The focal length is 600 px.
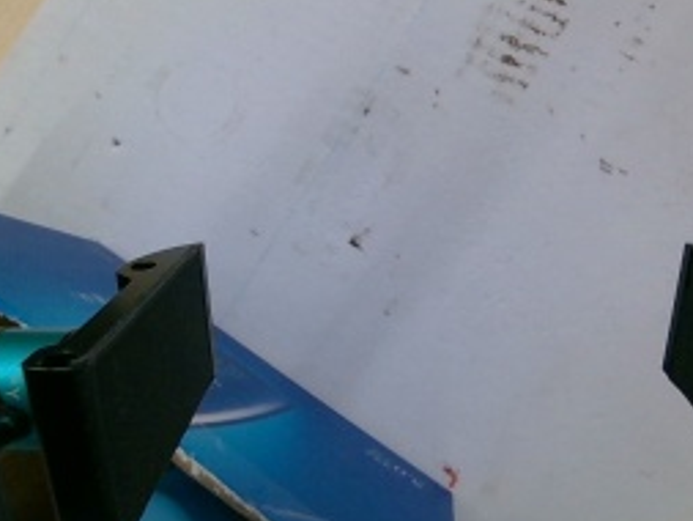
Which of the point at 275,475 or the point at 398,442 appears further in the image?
the point at 398,442

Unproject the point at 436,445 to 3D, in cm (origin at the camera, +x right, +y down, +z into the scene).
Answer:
(4.9, 9.9, 31.4)

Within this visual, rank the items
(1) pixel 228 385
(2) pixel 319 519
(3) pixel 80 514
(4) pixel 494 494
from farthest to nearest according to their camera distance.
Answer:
(4) pixel 494 494 → (1) pixel 228 385 → (2) pixel 319 519 → (3) pixel 80 514

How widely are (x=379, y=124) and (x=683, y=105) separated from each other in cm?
16.9

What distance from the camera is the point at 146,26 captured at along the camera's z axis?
0.367 meters

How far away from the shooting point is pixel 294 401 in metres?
0.295

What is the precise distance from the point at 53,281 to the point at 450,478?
213 millimetres

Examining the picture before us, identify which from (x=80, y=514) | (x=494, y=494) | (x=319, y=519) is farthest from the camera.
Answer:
(x=494, y=494)

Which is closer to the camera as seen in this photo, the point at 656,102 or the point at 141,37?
the point at 656,102

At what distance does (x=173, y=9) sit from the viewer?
1.201 feet

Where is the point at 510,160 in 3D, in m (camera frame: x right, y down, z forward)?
(0.092, -0.055, 0.326)

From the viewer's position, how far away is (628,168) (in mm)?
316

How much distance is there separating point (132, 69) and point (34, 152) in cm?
7.7

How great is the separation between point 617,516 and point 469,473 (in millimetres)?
79

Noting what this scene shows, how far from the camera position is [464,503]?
1.011 feet

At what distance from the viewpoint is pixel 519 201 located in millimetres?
322

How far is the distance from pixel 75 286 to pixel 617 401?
0.867 feet

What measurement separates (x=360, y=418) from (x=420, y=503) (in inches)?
2.78

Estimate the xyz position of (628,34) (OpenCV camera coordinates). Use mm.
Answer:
(159, -127, 324)

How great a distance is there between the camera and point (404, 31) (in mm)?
343

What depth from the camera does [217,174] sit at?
1.146ft

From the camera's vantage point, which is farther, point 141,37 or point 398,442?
point 141,37

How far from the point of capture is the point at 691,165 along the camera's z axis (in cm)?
31.1
